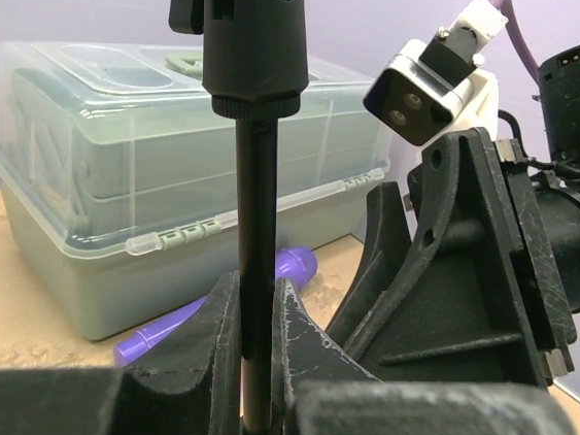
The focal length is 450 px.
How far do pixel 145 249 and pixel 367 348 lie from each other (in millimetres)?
226

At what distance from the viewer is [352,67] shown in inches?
26.45

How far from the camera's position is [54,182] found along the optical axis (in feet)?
1.077

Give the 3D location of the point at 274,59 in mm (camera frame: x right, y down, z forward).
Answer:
(-3, -33, 93)

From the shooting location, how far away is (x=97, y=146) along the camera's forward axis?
0.297 metres

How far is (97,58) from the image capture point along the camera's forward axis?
0.394 meters

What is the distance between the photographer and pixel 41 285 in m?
0.434

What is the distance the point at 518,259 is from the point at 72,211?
28.7 centimetres

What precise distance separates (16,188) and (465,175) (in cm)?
35.9

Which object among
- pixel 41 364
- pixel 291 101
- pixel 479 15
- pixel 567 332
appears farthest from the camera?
pixel 41 364

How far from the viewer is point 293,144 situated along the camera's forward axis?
43.8 centimetres

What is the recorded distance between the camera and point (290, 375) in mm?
71

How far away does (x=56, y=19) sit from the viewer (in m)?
0.516

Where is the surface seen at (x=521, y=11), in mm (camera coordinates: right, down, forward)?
(256, -227, 488)

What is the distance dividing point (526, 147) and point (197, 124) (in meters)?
0.377

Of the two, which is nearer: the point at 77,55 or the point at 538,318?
the point at 538,318

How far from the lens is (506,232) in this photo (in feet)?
0.518

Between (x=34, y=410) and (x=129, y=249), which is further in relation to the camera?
(x=129, y=249)

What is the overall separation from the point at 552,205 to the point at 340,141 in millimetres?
318

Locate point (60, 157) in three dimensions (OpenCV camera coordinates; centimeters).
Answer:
(-16.6, -4.3, 31.5)

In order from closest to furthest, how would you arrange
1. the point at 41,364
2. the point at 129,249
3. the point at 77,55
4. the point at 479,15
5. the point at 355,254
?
1. the point at 479,15
2. the point at 129,249
3. the point at 41,364
4. the point at 77,55
5. the point at 355,254

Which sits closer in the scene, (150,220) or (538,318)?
(538,318)

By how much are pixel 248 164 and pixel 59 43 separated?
384 mm
